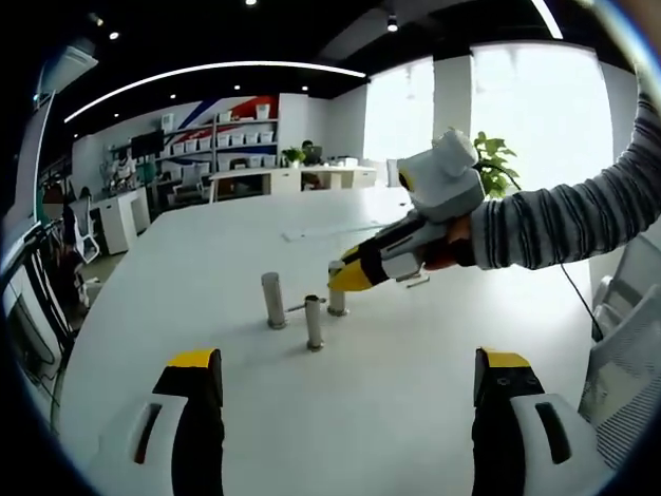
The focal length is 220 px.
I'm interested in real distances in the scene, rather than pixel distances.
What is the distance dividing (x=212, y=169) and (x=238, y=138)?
2.912ft

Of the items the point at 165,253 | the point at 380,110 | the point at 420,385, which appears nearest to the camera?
the point at 420,385

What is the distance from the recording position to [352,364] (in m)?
0.20

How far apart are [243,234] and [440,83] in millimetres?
3211

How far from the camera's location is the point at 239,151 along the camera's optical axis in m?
4.49

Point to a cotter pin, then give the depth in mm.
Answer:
[298, 307], 276 mm

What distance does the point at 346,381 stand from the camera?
0.596 ft

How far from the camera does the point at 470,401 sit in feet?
0.46

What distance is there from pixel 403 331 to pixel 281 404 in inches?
6.28

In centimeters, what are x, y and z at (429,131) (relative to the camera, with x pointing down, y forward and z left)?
(-174.7, 276.2, -143.6)

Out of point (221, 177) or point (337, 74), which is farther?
point (337, 74)

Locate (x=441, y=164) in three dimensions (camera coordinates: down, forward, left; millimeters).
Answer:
(-73, 166, -95)

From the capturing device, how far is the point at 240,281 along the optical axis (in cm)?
33.7

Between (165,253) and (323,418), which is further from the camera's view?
(165,253)

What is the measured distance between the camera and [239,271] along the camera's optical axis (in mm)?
365

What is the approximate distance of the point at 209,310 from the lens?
0.27 metres

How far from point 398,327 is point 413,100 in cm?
380.6

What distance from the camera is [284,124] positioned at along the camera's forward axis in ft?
15.72
